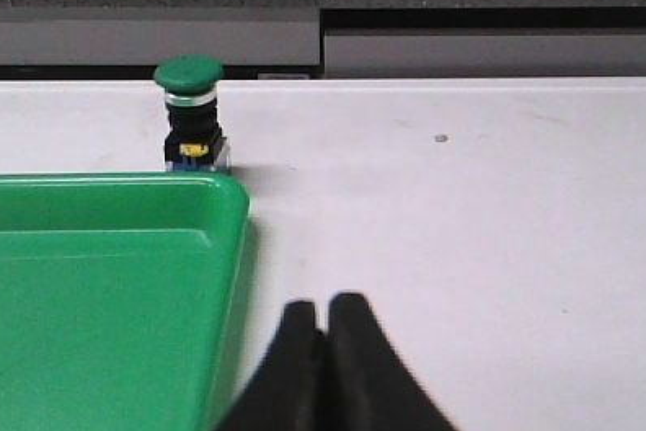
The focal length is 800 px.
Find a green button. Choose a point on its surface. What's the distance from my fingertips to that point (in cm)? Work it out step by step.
Where the fingertips would meet: at (339, 360), depth ≈ 11.7 cm
Green button: at (188, 75), depth ≈ 43.5 cm
Forward = object depth - fingertip depth = 43.5 - 11.7 = 31.8 cm
Right of the fingertips ≈ -7.4 cm
Down from the fingertips ≈ -6.6 cm
Distance = √(forward² + right² + down²) = √(31.8² + (-7.4)² + (-6.6)²) = 33.3 cm
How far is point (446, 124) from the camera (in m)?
0.537
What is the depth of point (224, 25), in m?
0.597
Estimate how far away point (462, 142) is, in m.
0.518
